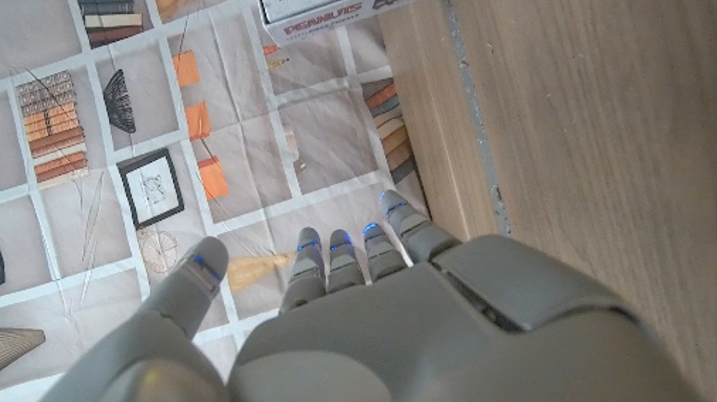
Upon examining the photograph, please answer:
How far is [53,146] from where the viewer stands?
0.520m

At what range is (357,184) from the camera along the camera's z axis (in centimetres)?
51.9

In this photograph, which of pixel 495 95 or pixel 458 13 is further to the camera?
pixel 458 13

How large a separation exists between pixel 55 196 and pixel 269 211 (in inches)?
15.12

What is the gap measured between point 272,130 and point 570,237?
440 millimetres

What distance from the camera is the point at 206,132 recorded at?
1.721 ft

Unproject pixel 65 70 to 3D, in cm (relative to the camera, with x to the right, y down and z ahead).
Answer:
(-52.4, -21.6, 53.1)

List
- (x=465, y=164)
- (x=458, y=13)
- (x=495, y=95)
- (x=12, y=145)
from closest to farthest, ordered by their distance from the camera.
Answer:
(x=495, y=95) → (x=458, y=13) → (x=465, y=164) → (x=12, y=145)

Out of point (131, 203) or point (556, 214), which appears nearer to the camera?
point (556, 214)

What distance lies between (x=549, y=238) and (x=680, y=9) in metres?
0.140

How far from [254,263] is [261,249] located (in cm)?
2.5

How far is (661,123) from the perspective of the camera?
142 millimetres

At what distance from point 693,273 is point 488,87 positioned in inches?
6.62

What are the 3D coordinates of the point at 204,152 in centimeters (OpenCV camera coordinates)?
(-26.3, -7.6, 52.1)

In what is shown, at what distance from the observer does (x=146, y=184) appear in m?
0.517

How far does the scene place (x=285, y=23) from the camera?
206mm

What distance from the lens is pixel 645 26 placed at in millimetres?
138

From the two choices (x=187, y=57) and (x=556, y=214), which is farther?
(x=187, y=57)

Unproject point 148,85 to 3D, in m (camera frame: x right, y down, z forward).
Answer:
(-0.372, -0.187, 0.534)

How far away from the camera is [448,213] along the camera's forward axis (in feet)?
1.446

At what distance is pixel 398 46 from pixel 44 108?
0.622 meters

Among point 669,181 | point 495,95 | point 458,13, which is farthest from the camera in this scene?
point 458,13

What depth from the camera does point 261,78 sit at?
54.5cm
